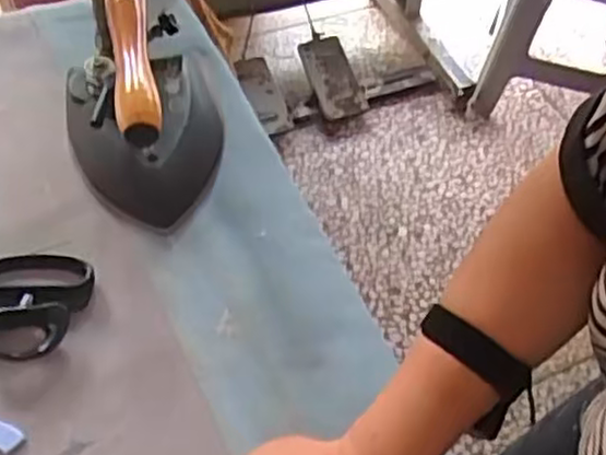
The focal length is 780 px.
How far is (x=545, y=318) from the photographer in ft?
1.450

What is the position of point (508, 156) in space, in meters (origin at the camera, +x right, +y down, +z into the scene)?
(0.510, -0.175, 1.899)

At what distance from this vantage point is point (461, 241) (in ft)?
5.635

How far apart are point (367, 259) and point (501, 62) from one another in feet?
2.027

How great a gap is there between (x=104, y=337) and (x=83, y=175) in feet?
0.520

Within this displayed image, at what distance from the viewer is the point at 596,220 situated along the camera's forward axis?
428 millimetres

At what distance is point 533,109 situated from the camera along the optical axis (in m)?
2.042

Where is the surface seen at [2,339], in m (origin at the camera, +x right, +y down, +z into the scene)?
(-0.216, 0.080, 0.579)

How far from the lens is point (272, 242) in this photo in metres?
0.639

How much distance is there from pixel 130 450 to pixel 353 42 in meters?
1.775

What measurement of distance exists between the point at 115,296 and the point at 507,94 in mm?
1607

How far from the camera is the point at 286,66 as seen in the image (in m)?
2.025

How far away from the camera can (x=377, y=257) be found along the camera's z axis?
5.495 feet

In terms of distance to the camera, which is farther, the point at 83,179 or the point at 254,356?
the point at 83,179

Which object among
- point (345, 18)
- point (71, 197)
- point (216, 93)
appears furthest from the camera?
point (345, 18)

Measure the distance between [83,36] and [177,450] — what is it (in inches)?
16.42

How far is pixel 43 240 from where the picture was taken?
0.638 meters

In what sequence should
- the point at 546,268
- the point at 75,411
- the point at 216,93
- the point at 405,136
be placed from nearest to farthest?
1. the point at 546,268
2. the point at 75,411
3. the point at 216,93
4. the point at 405,136

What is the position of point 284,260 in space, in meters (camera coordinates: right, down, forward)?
(-0.015, 0.026, 0.631)

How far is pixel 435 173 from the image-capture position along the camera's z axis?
1.836 meters

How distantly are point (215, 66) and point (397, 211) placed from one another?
103.8 cm

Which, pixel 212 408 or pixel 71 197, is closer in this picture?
pixel 212 408

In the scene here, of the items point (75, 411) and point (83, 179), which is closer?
point (75, 411)
